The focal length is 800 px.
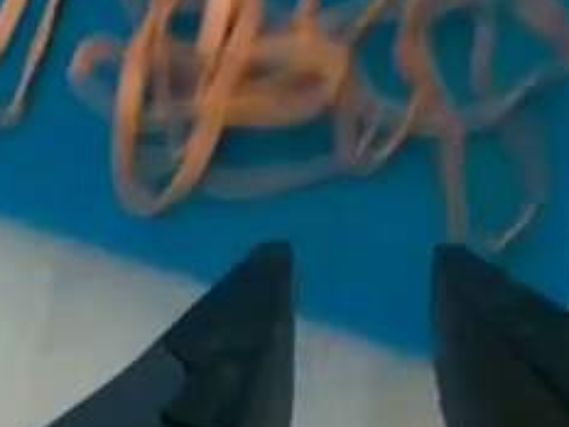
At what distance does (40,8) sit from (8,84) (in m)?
0.026

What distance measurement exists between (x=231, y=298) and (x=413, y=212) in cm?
12.7

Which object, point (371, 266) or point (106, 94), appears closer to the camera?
point (371, 266)

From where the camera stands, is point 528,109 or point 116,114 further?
point 116,114

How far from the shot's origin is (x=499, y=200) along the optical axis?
0.203 metres

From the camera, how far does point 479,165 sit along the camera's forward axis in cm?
20.5

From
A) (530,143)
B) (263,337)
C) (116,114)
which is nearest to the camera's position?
(263,337)

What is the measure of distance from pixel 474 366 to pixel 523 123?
13.0 centimetres

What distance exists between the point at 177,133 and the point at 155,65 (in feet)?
0.067

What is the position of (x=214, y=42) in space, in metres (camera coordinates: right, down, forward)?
(-0.018, -0.045, 0.208)

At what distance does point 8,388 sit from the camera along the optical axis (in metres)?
0.224

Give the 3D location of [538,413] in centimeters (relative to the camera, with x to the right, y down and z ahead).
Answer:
(2.3, 1.8, 7.2)

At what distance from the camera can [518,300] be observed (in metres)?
0.088

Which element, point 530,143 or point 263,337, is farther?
point 530,143

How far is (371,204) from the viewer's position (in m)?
0.210

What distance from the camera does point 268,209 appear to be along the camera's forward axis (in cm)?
21.6

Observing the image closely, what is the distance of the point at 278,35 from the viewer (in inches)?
8.45

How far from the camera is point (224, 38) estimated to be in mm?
209

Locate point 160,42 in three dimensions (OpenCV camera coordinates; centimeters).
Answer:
(-3.4, -4.8, 21.9)

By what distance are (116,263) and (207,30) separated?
0.070 meters

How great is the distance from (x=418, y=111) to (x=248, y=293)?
133 mm

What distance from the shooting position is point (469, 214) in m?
0.203

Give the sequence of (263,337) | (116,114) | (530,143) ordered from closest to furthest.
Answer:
(263,337), (530,143), (116,114)
